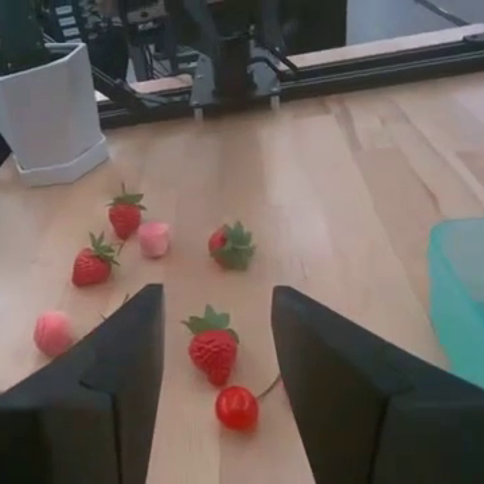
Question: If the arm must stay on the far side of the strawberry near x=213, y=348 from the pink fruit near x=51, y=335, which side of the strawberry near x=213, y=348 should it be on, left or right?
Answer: Right.

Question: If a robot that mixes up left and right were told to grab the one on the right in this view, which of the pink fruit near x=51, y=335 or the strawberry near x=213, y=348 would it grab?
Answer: The pink fruit.

